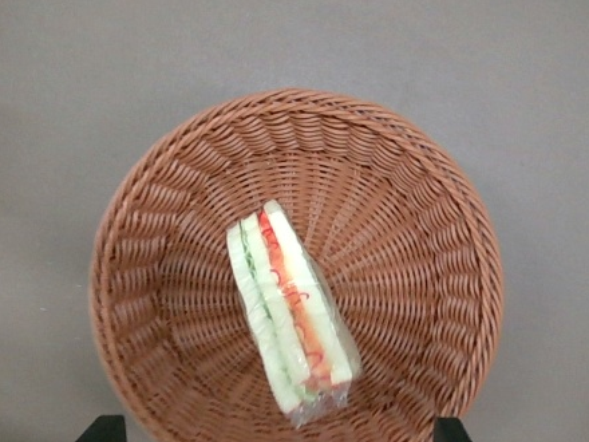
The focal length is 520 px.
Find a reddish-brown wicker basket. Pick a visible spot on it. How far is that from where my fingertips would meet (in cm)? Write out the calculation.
Where the fingertips would meet: at (283, 425), depth: about 16.3 cm
Reddish-brown wicker basket: at (386, 212), depth: about 40.0 cm
Ahead = object depth - fingertip depth = 40.0 - 16.3 = 23.7 cm
Right of the fingertips: about 6.1 cm
Down from the fingertips: about -8.8 cm
Straight-line distance = sqrt(ahead^2 + right^2 + down^2) = sqrt(23.7^2 + 6.1^2 + (-8.8)^2) = 26.0 cm
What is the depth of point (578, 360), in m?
0.43
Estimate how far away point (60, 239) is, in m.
0.41
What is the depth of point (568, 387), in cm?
43.2
